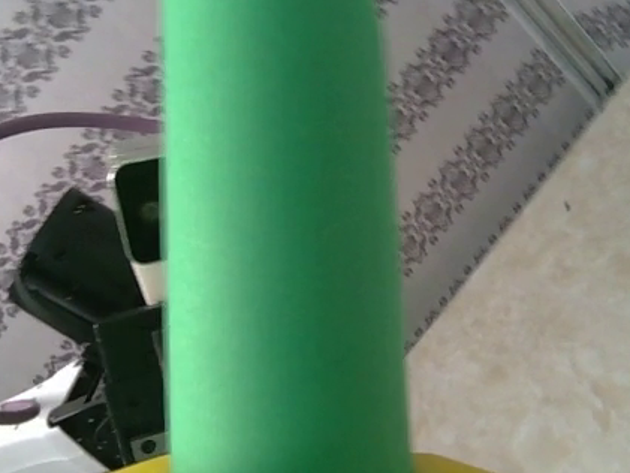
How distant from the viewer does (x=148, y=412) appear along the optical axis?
0.22 metres

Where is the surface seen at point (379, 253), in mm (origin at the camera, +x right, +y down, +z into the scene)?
(8, 2, 79)

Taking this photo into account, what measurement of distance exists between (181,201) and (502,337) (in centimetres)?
65.9

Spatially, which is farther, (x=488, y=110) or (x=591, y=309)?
(x=488, y=110)

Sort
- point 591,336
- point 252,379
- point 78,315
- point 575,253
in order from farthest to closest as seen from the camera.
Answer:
point 575,253
point 591,336
point 78,315
point 252,379

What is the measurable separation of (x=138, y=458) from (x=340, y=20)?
0.634ft

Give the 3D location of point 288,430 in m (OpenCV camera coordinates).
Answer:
(-0.003, 0.022, 0.067)

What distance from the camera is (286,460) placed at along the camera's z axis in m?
0.07

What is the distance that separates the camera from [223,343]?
70mm

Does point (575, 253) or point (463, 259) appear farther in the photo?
point (463, 259)

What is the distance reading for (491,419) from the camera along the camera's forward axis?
61.0cm

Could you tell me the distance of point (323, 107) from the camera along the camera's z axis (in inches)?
3.02

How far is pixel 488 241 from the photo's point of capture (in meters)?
0.86

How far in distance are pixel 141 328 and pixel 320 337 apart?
16.0 cm

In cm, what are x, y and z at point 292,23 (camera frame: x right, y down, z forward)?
(-0.3, -2.8, 7.7)

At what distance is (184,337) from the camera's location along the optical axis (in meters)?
0.07

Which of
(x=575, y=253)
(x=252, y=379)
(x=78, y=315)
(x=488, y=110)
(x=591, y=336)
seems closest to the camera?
(x=252, y=379)

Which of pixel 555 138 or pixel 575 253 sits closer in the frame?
pixel 575 253

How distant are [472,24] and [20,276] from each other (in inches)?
28.10

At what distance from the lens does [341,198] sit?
0.07 m

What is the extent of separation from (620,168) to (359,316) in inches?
29.07

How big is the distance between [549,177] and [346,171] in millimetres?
804

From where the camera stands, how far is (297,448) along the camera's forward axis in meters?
0.07
